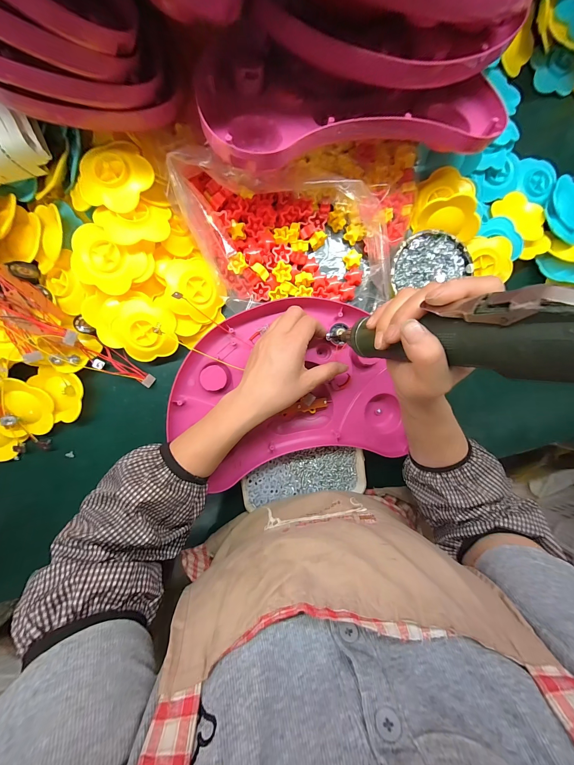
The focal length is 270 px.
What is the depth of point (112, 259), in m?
0.30
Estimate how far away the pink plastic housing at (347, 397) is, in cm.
36.2
